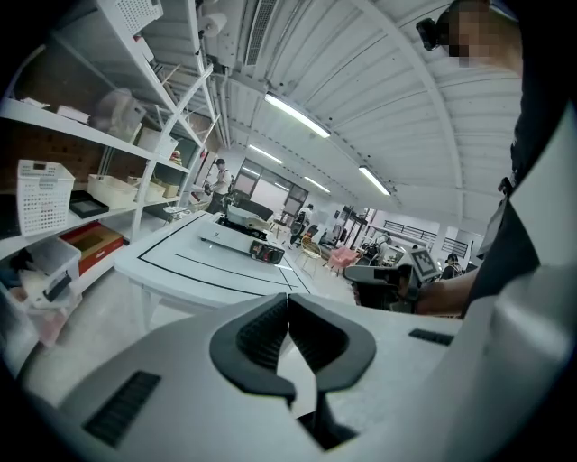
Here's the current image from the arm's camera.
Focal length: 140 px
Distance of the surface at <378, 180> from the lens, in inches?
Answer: 102.7 inches
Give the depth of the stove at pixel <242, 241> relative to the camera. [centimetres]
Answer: 48.8 centimetres
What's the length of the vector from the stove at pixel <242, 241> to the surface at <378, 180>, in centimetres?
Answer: 322.9 centimetres
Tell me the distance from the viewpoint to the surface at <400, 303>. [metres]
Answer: 0.189 metres
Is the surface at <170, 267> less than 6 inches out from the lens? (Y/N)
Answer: N
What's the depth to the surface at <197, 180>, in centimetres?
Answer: 371.5 centimetres
